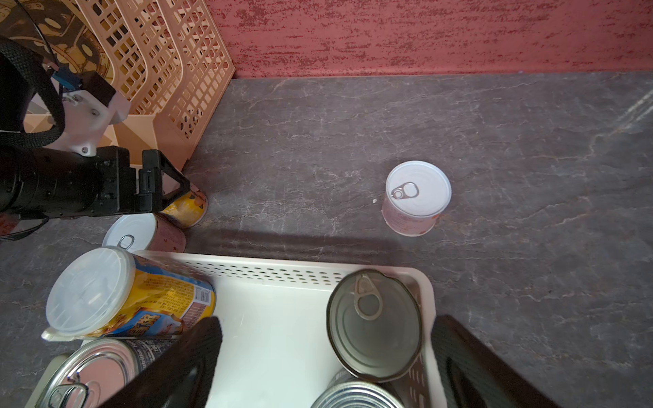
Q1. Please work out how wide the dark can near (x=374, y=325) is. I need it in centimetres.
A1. 7.4

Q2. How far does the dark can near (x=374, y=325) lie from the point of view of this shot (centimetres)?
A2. 17.8

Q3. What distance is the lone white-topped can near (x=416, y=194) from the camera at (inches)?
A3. 11.0

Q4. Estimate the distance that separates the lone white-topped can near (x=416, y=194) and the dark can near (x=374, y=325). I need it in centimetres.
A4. 15.9

